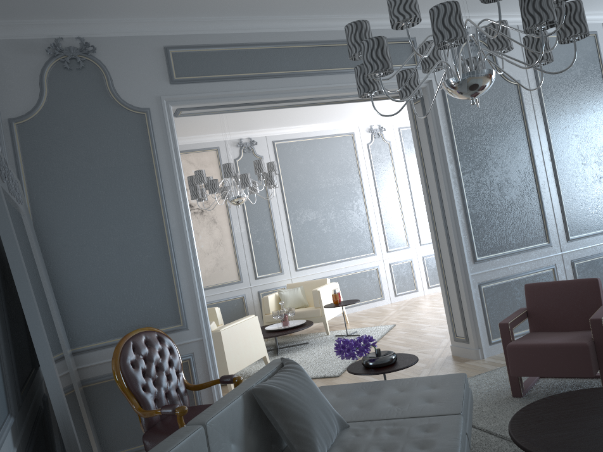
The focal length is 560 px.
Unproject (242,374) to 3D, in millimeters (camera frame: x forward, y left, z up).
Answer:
(5329, 554, -1405)

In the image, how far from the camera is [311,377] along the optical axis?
15.6 ft

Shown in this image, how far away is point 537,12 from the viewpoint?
2004 millimetres

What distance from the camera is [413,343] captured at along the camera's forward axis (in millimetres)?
5377

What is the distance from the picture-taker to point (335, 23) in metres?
4.16

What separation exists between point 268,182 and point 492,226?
2.39 m

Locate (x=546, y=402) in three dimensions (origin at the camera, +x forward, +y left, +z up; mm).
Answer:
(2578, -1125, -813)

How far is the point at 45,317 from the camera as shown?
97.4 inches

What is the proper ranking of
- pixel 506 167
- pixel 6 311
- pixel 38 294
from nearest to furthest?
1. pixel 6 311
2. pixel 38 294
3. pixel 506 167

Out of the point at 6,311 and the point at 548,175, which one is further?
the point at 548,175

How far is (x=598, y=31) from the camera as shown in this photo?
17.0 feet

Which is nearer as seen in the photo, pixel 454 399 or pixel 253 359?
pixel 454 399

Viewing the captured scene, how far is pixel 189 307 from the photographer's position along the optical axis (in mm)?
3609

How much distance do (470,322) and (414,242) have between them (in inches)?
164

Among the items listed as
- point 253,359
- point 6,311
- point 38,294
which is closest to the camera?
point 6,311

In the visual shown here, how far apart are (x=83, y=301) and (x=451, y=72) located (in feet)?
8.04

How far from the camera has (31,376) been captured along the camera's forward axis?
263cm

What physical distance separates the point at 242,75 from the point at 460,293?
237 cm

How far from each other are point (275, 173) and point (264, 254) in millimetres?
1808

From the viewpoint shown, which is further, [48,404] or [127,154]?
[127,154]

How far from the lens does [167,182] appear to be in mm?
3624

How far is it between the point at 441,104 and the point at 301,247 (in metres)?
3.77

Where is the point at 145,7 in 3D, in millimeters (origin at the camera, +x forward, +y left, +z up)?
(3435, 956, 1340)
